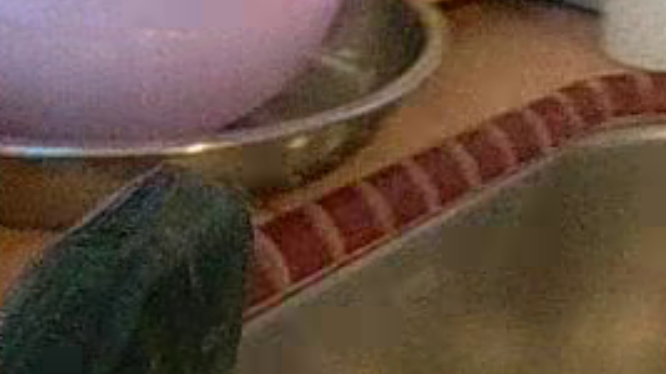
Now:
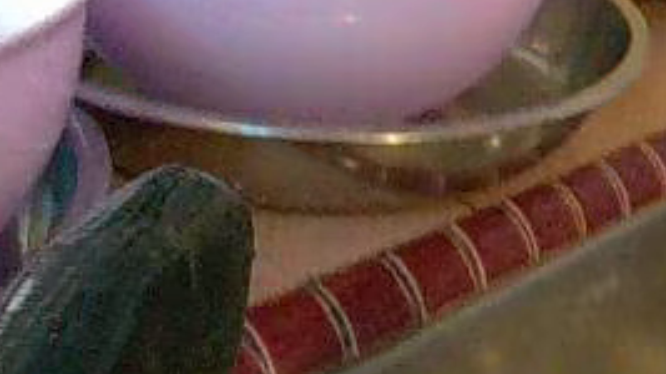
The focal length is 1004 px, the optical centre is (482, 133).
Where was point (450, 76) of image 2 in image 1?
[247, 86]
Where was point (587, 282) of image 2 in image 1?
[401, 278]
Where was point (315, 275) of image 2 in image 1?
hidden
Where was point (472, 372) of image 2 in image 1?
[286, 372]
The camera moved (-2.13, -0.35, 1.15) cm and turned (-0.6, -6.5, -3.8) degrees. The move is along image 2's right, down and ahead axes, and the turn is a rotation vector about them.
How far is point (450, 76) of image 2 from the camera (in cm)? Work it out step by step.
Match in image 1: (247, 86)
Lens distortion: small
Without the rotation = (247, 86) rotated by (0.6, 6.5, 3.8) degrees = (368, 65)
Parallax in x = 368 - 450 = -82 px
Pixels from centre = 368 - 482 = -114 px
Depth = (focal length * move right - pixels from centre * move ahead) / parallax = (1004 * (-2.13) - (-114) * 1.15) / (-82) = (-2138.52 - (-131.1)) / (-82) = -2007.42 / (-82) = 24.5 cm
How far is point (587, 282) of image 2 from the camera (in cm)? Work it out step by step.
Match in image 1: (401, 278)
Lens distortion: small
Without the rotation = (401, 278) rotated by (0.6, 6.5, 3.8) degrees = (506, 265)
Parallax in x = 506 - 587 = -81 px
Pixels from centre = 506 - 482 = 24 px
Depth = (focal length * move right - pixels from centre * move ahead) / parallax = (1004 * (-2.13) - 24 * 1.15) / (-81) = (-2138.52 - 27.6) / (-81) = -2166.12 / (-81) = 26.7 cm
